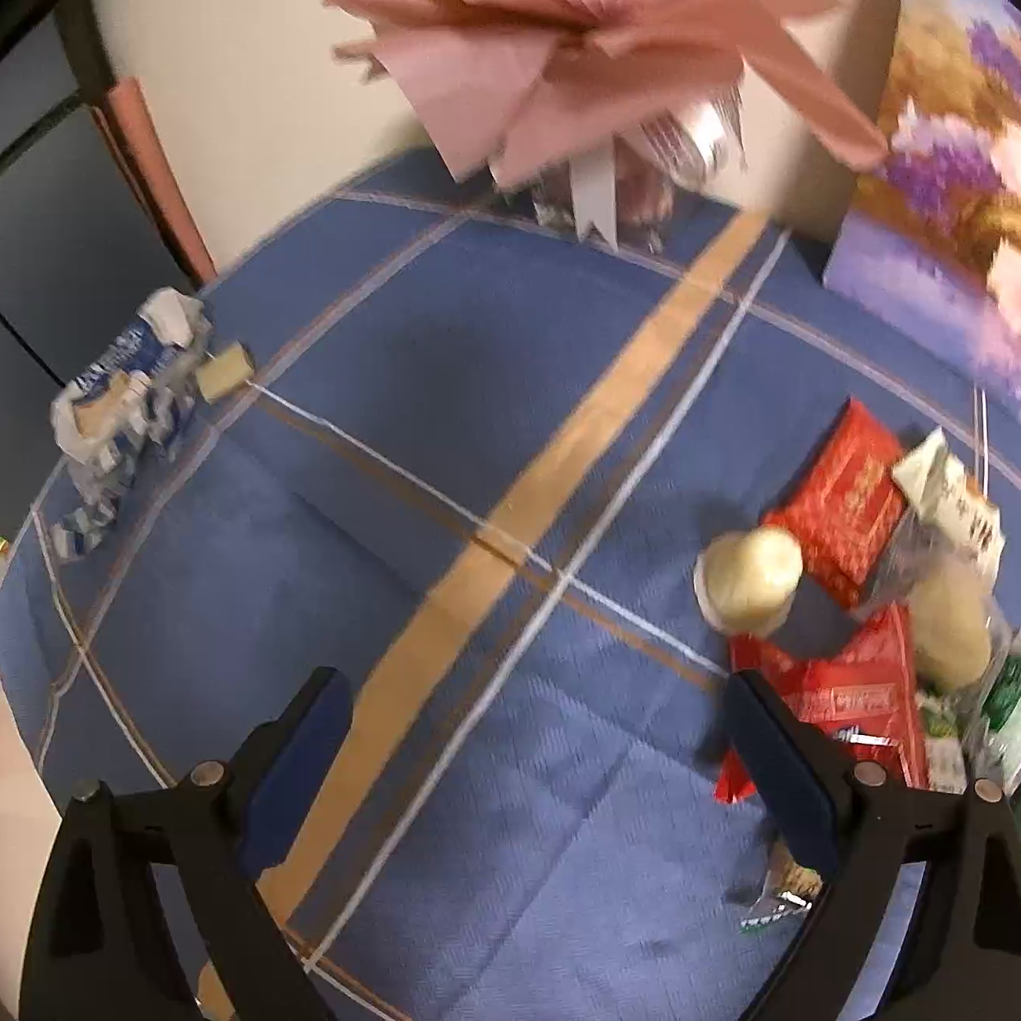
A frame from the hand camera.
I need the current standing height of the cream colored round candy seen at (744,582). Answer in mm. 35 millimeters
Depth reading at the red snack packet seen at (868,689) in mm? 126 millimeters
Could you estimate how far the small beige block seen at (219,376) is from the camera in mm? 263 millimeters
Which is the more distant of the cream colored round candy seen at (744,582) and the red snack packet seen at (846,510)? the red snack packet
